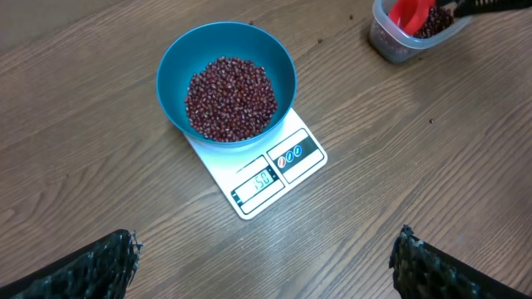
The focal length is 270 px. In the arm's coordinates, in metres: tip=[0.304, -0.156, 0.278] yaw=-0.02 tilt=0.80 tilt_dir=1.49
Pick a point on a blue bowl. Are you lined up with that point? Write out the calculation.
Blue bowl: pixel (222, 38)
Where the gripper would land, going straight down: (251, 245)
Gap right in the picture ≈ -0.049 m
Gap up in the picture ≈ 0.263 m
Picture right, in the arm's axes = (cos(yaw), sin(yaw)) = (cos(-0.02), sin(-0.02)) = (1.000, -0.020)
Picture up, in the arm's axes = (-sin(yaw), cos(yaw)) = (0.020, 1.000)
Move = gap right · picture right + gap up · picture up = -0.049 · (1.000, -0.020) + 0.263 · (0.020, 1.000) = (-0.044, 0.264) m
New position = tip + move = (0.304, -0.156) + (-0.044, 0.264) = (0.260, 0.108) m
Length of the move = √((-0.044)² + 0.264²) = 0.268 m
Lined up (within 0.02 m)? 0.268 ≥ 0.02, so no
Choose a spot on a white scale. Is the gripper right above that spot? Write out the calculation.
White scale: pixel (258, 170)
Where the gripper would land, going straight down: (251, 245)
Gap right in the picture ≈ 0.006 m
Gap up in the picture ≈ 0.099 m
Picture right, in the arm's axes = (cos(yaw), sin(yaw)) = (cos(-0.02), sin(-0.02)) = (1.000, -0.020)
Picture up, in the arm's axes = (-sin(yaw), cos(yaw)) = (0.020, 1.000)
Move = gap right · picture right + gap up · picture up = 0.006 · (1.000, -0.020) + 0.099 · (0.020, 1.000) = (0.008, 0.099) m
New position = tip + move = (0.304, -0.156) + (0.008, 0.099) = (0.312, -0.057) m
Length of the move = √(0.008² + 0.099²) = 0.099 m
Lined up (within 0.02 m)? 0.099 ≥ 0.02, so no
